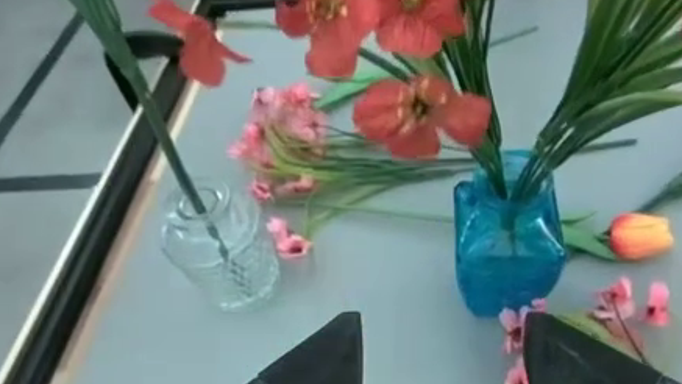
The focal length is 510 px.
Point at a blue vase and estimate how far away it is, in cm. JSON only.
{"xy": [511, 255], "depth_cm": 30.3}
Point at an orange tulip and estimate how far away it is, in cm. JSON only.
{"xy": [639, 230], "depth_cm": 38.1}
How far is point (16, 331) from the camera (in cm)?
143.1
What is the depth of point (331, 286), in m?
0.410
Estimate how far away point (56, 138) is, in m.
1.938
